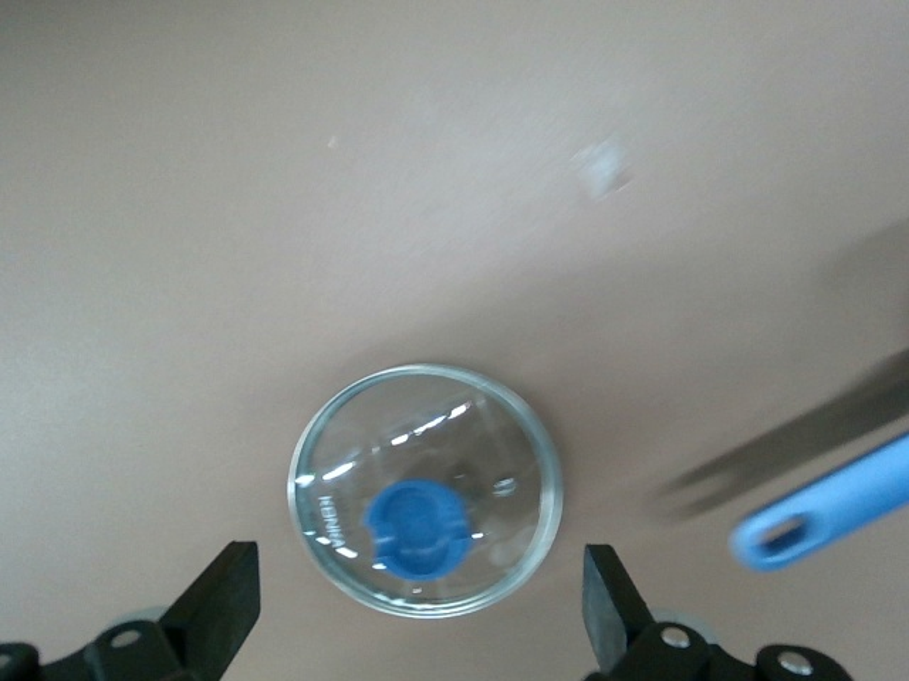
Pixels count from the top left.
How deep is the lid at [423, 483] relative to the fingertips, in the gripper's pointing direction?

13.6 centimeters

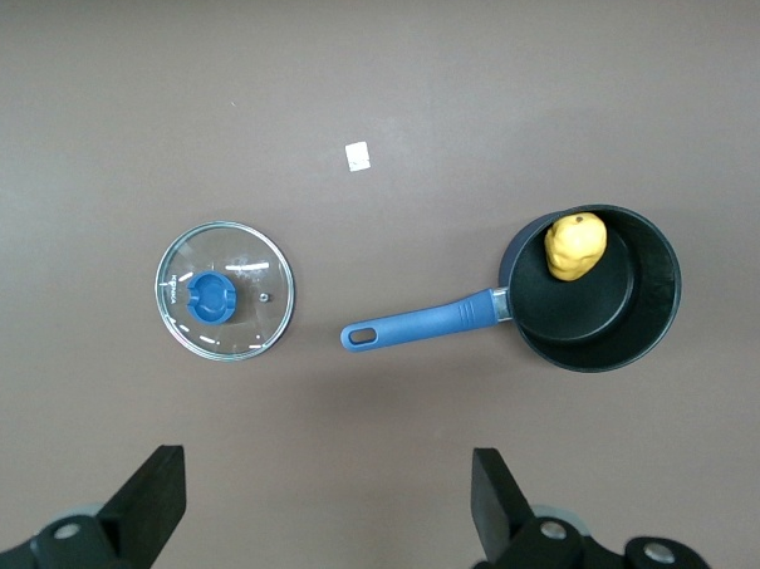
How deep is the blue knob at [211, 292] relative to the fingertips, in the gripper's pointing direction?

38.4 centimeters

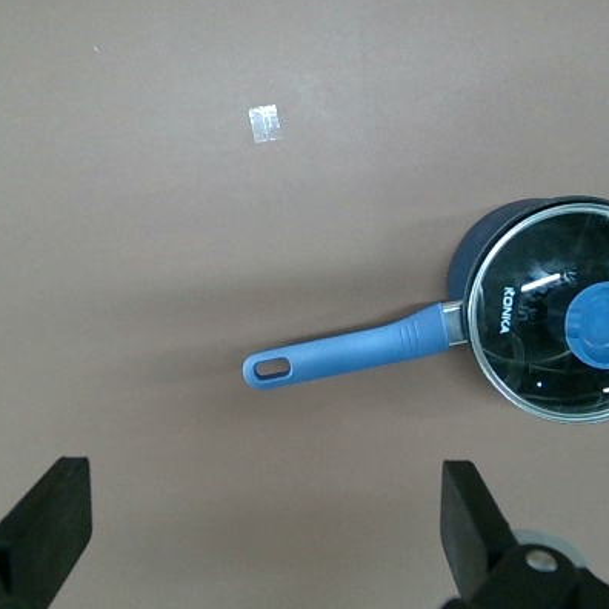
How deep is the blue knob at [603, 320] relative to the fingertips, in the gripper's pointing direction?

25.0 centimeters

